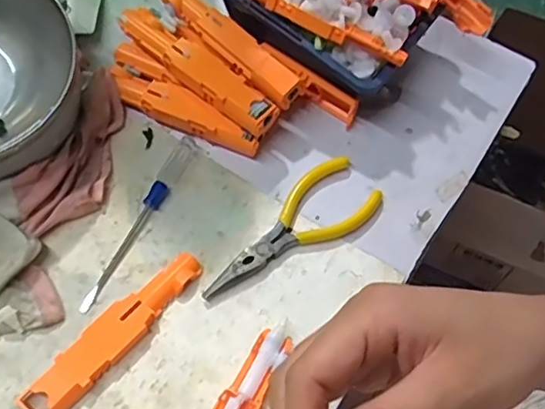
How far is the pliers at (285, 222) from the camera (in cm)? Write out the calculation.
Edge pixels: (203, 298), (381, 191)
Physical size across the line of sight ≈ 12.9 cm
Size in the image = √((381 - 203)² + (298 - 191)²) = 208 px
Focal length ≈ 610 px
Depth = focal length · physical size / size in the image = 610 · 12.9 / 208 = 37.8 cm
